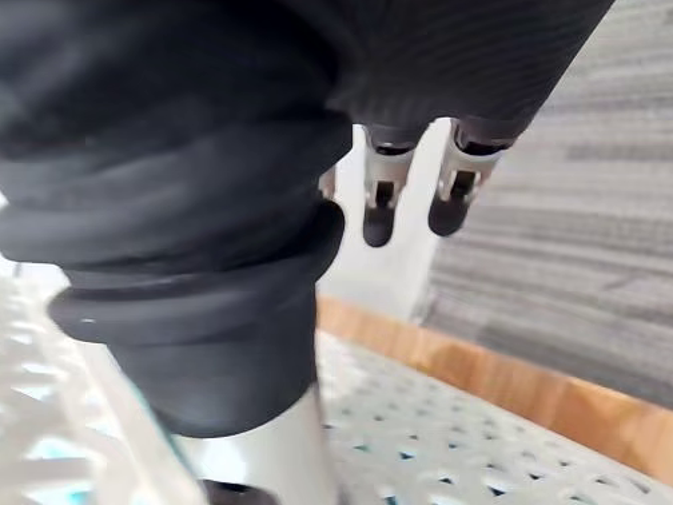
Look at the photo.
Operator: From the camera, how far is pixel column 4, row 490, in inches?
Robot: 4in
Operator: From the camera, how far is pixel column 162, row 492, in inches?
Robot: 3in
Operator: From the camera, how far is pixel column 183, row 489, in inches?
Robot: 3in
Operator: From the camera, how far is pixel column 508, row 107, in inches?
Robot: 4in
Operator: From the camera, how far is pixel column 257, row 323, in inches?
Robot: 2in
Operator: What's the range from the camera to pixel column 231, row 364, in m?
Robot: 0.06m
